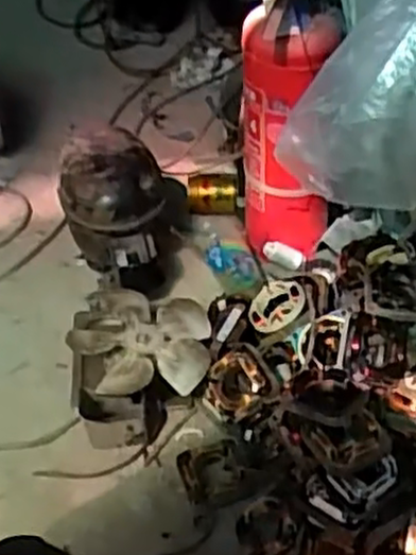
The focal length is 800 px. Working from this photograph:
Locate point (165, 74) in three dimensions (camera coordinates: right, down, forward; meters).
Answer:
(-0.077, -0.377, 1.559)

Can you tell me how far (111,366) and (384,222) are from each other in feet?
1.604

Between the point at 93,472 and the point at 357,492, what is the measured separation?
1.105 ft

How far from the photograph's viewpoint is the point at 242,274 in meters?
1.186

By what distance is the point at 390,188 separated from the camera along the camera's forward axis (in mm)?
676

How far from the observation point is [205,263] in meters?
1.196

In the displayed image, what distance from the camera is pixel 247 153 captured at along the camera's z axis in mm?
1159

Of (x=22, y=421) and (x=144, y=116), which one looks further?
(x=144, y=116)

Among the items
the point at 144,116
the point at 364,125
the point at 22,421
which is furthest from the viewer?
the point at 144,116

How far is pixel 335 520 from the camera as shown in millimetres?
851

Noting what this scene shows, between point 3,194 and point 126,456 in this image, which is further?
point 3,194

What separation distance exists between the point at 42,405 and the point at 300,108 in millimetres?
566

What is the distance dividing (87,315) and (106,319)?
39mm

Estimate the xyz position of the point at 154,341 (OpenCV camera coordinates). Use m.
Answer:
(-0.068, 0.083, 1.033)

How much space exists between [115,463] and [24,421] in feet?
0.436

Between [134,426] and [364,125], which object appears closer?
[364,125]

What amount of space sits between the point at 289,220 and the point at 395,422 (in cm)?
37.4

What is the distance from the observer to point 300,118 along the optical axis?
0.688 m

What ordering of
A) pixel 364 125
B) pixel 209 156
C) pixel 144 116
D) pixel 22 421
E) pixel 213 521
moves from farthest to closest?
pixel 144 116, pixel 209 156, pixel 22 421, pixel 213 521, pixel 364 125

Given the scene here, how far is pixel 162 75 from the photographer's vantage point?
61.45 inches

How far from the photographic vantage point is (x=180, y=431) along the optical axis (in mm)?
1024

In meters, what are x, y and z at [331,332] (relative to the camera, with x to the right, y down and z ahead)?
(0.154, 0.069, 0.982)

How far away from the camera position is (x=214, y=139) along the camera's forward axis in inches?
53.92
